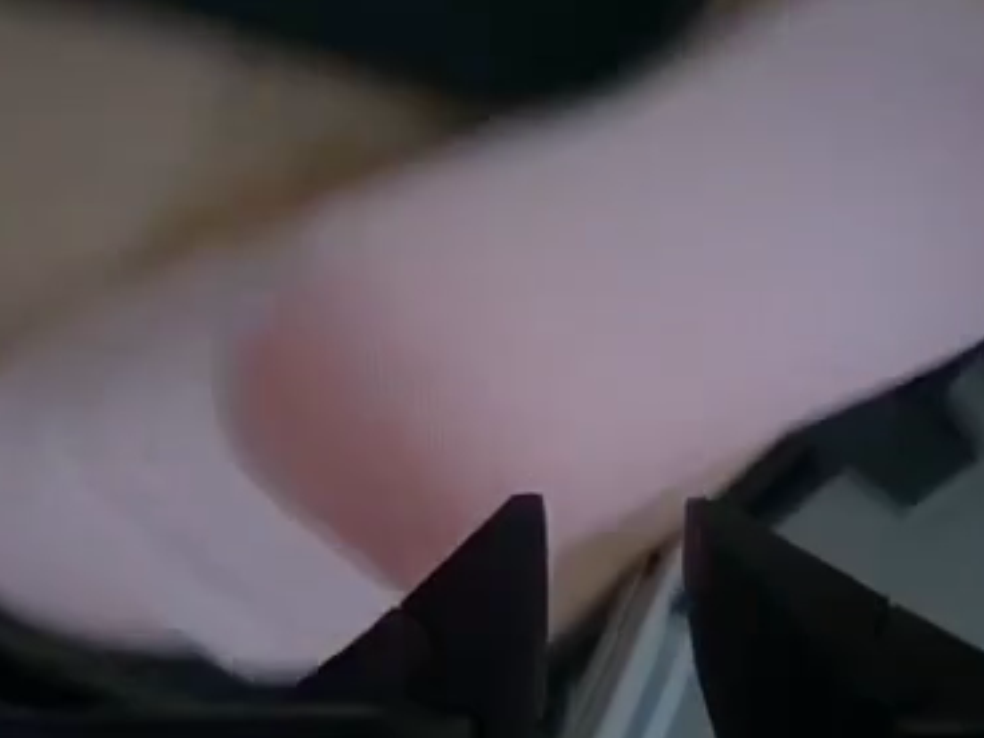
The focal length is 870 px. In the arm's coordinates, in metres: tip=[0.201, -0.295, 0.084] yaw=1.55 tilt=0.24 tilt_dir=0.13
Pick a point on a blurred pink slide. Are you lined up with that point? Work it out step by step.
Blurred pink slide: pixel (477, 364)
Where the gripper would land: (578, 302)
Gap right in the picture: about -0.021 m
Gap up in the picture: about -0.014 m
Picture right, in the arm's axes = (cos(yaw), sin(yaw)) = (cos(1.55), sin(1.55)) = (0.021, 1.000)
Picture up, in the arm's axes = (-sin(yaw), cos(yaw)) = (-1.000, 0.021)
Move = gap right * picture right + gap up * picture up = -0.021 * (0.021, 1.000) + (-0.014) * (-1.000, 0.021) = (0.014, -0.021) m
Target = tip + move = (0.201, -0.295) + (0.014, -0.021) = (0.215, -0.316) m
Length of the move = sqrt(0.014^2 + (-0.021)^2) = 0.025 m
Lined up (within 0.02 m)? 0.025 >= 0.02, so no
